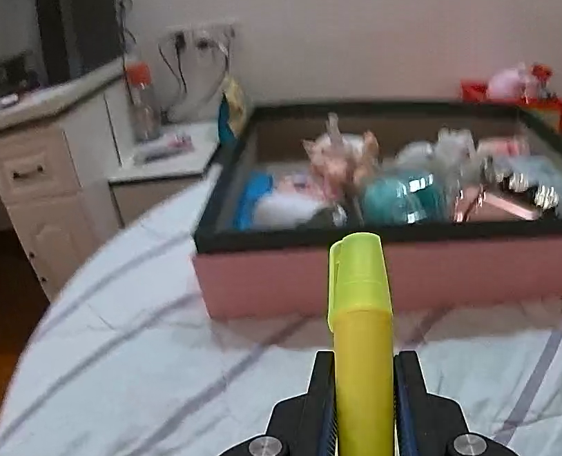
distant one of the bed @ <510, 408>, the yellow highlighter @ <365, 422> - the bed
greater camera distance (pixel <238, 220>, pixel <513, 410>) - pixel <238, 220>
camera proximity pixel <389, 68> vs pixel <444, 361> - pixel <444, 361>
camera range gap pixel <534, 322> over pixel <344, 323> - 9.9 cm
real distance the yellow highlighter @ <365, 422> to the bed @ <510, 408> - 11.7 cm
